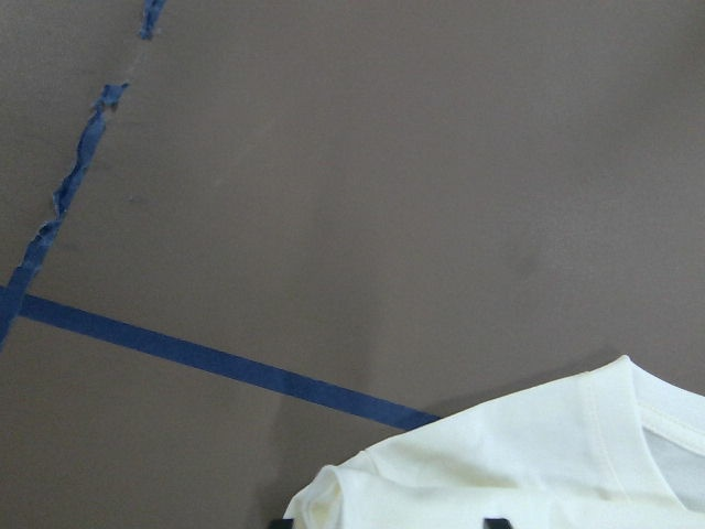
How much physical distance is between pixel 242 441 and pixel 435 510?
0.087 meters

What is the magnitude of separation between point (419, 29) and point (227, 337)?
194mm

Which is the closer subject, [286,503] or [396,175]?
[286,503]

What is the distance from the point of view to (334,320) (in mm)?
239

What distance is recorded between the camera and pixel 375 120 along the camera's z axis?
0.874 feet

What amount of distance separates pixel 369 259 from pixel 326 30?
12.9 cm

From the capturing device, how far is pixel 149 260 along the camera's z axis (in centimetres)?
23.7

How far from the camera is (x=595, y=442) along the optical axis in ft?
0.762

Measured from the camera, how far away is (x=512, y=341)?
24.6cm

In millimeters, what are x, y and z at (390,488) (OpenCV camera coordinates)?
(16, 92, 213)

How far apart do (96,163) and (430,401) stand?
194 mm

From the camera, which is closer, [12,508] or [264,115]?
[12,508]

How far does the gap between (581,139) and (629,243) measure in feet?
0.200

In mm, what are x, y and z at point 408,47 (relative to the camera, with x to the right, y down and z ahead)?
(30, -119, 279)

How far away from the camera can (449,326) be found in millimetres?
245

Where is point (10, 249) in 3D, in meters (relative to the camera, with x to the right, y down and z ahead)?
(-0.156, -0.008, 0.232)

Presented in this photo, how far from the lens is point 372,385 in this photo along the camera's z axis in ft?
0.768

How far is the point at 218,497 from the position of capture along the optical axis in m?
0.216

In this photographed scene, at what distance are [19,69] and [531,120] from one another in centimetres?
26.3

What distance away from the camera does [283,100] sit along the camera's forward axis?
263mm
